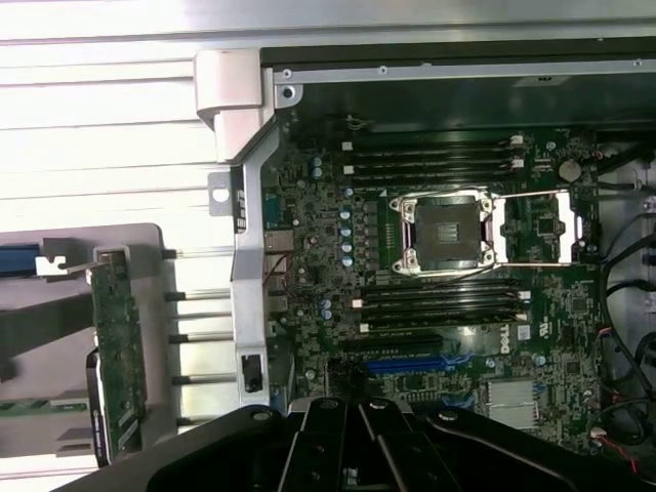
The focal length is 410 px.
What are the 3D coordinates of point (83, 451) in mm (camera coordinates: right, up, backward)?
(-213, -176, -350)

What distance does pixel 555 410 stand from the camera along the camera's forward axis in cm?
37.1

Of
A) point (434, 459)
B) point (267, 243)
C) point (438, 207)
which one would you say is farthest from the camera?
point (438, 207)

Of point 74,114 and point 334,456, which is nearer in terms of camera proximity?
point 334,456

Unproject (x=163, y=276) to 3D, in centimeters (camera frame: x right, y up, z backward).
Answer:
(-15.3, -2.4, -37.7)

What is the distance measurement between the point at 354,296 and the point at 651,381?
280 millimetres

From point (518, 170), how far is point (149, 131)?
33.9 centimetres

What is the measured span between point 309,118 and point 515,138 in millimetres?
184

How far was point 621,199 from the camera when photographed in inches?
14.87

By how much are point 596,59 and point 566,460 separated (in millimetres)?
218

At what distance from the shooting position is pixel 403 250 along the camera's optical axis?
0.36 m

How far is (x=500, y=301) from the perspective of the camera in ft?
1.19

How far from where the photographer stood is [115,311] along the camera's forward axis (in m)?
0.32

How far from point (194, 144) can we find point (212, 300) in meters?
0.15

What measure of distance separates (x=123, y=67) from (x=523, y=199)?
386 millimetres

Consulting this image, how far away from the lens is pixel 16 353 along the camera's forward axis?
266mm

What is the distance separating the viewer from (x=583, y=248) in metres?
0.36

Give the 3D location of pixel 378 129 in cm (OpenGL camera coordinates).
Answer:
(4.4, 10.4, -34.6)

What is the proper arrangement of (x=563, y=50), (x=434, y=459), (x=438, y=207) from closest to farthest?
(x=434, y=459) → (x=563, y=50) → (x=438, y=207)

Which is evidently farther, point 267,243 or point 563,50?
point 267,243

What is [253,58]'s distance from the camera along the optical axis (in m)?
0.20

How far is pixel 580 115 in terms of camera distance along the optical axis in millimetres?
325
